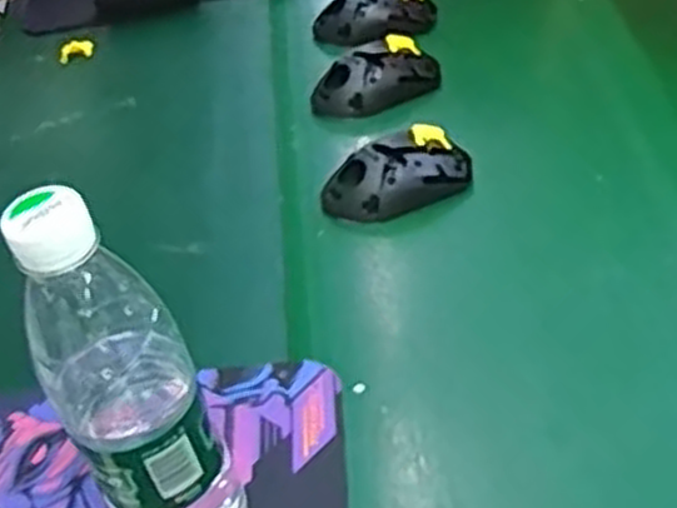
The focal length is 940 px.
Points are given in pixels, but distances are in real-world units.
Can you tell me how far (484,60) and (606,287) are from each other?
0.317m

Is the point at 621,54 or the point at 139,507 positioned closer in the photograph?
the point at 139,507

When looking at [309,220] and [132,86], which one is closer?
[309,220]

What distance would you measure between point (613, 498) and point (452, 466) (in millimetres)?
90

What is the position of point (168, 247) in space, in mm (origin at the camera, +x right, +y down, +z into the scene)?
(-126, -5, 697)

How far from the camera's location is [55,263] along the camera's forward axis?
1.168 feet

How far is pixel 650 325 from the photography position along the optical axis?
608 millimetres

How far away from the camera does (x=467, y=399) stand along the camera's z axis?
57.3 cm

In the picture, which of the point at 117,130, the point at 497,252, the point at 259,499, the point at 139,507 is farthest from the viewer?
the point at 117,130

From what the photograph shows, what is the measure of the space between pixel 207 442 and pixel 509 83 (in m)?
0.523

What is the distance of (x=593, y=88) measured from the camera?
0.829m

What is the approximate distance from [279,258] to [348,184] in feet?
0.254

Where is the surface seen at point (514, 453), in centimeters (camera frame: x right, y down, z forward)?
(10.2, 11.6, 53.9)

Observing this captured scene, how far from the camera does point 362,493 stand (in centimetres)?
51.8

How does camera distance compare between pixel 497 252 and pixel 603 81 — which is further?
pixel 603 81

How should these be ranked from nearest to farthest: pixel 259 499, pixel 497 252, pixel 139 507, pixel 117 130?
1. pixel 139 507
2. pixel 259 499
3. pixel 497 252
4. pixel 117 130

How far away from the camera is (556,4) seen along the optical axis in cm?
95.0

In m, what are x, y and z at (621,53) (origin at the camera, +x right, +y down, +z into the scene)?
(0.256, -0.181, 0.867)

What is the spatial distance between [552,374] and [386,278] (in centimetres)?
13.9

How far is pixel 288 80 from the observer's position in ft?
2.874

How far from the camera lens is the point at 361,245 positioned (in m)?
0.691

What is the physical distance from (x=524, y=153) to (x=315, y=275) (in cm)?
21.6

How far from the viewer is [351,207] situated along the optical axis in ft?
2.319
